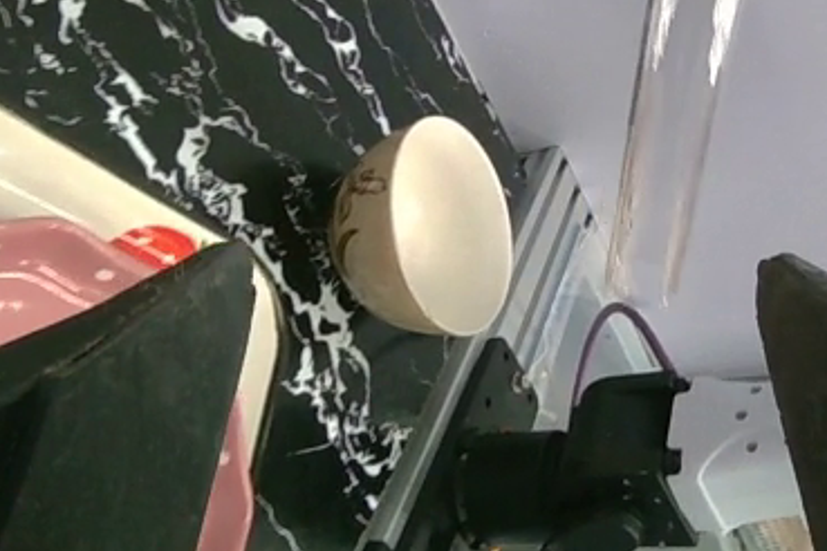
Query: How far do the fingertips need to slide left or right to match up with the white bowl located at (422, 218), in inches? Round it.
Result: left: 2 in
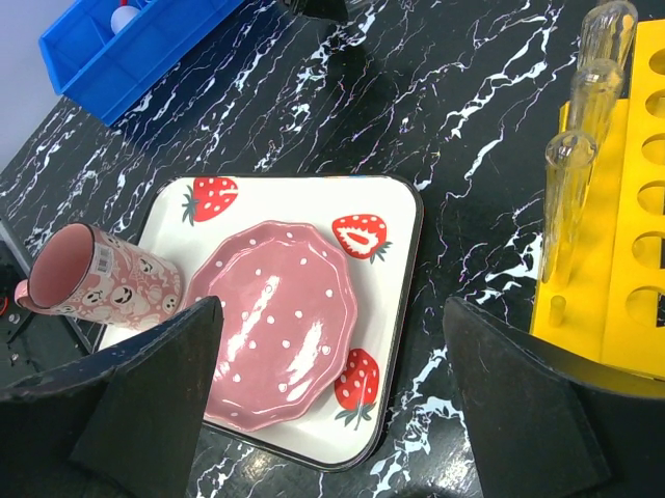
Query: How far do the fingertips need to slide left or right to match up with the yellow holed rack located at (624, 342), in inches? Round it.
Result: right: 6 in
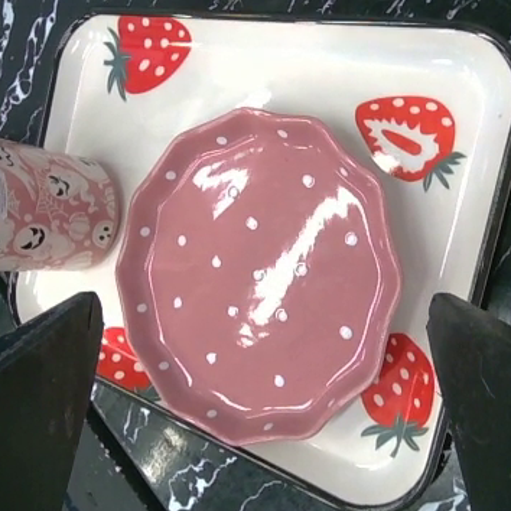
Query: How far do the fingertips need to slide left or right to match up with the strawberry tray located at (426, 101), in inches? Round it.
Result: right: 3 in
